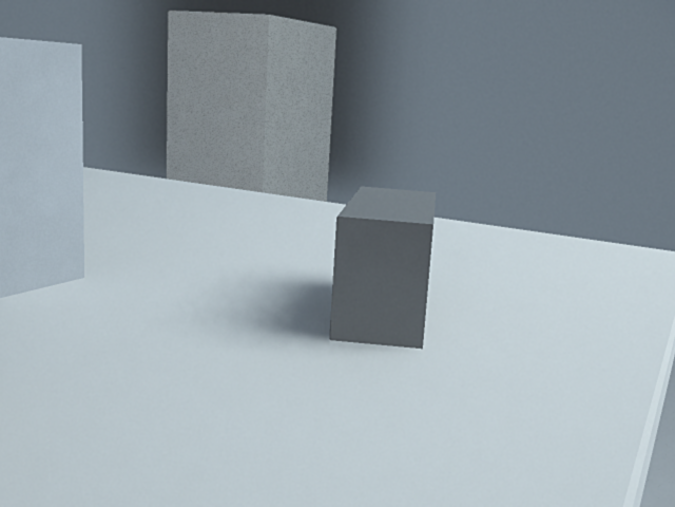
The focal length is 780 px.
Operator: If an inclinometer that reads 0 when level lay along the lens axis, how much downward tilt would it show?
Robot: approx. 13°
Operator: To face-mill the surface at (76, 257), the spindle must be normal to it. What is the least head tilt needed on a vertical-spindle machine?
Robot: approx. 90°
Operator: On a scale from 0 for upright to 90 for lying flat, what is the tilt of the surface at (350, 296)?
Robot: approx. 0°
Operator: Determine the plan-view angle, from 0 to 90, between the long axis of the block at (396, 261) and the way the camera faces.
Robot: approx. 7°
